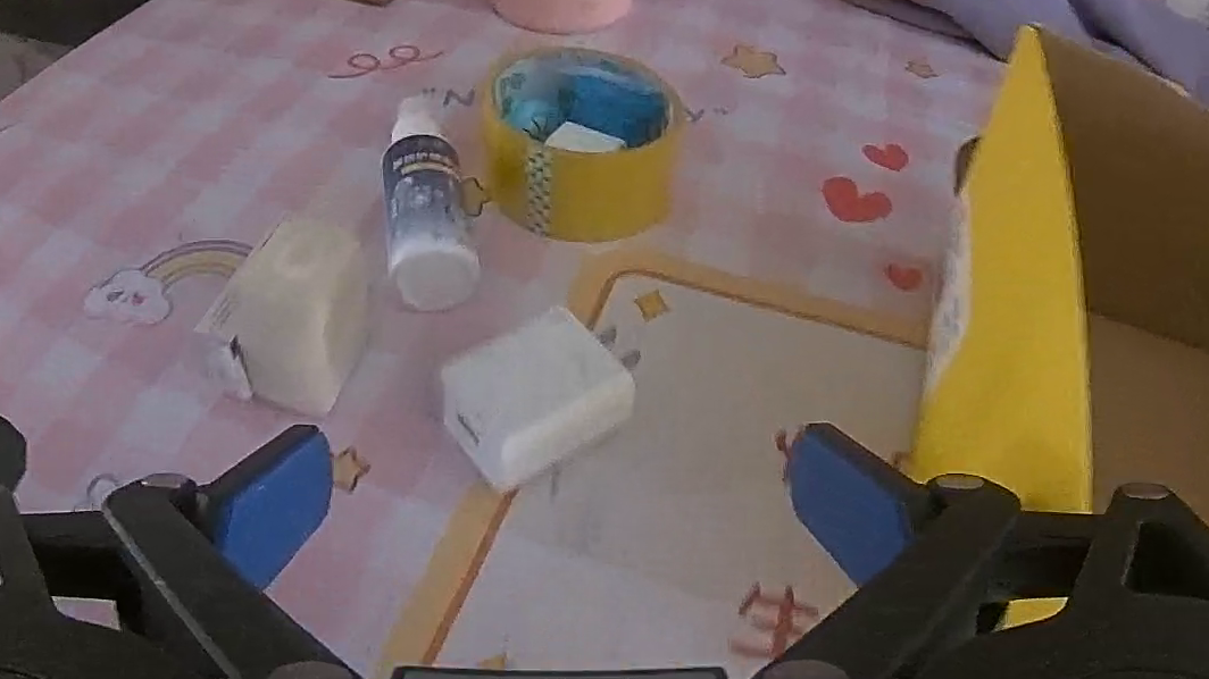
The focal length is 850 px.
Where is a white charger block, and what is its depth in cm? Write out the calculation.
Location: (536, 396)
Opposite edges: (455, 440), (615, 353)
Span in the image = sqrt((615 - 455)^2 + (440 - 353)^2) = 182 px
Actual span ≈ 5.8 cm
Depth = focal length * actual span / span in the image = 850 * 5.8 / 182 = 27.1 cm
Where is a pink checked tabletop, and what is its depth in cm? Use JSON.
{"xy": [131, 161], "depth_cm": 38.2}
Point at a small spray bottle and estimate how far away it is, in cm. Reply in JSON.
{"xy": [426, 207], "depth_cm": 31.3}
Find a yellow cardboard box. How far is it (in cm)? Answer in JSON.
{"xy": [1187, 320], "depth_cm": 30.7}
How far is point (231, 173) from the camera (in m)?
0.378
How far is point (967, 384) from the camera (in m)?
0.230
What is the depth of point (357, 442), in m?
0.272
